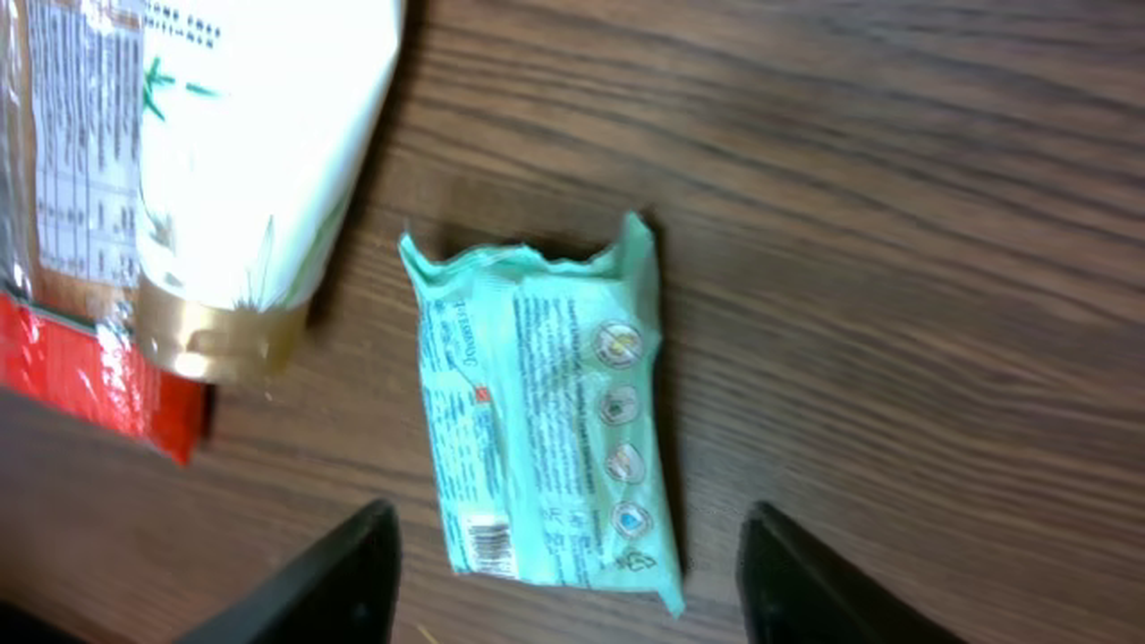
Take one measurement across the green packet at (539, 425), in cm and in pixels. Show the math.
True size: about 6.7 cm
Edge pixels: (432, 435), (651, 416)
Apparent size = sqrt((651 - 432)^2 + (435 - 416)^2) = 220 px
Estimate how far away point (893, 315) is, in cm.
15.4
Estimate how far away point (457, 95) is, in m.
0.17
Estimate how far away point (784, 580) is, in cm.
7.6
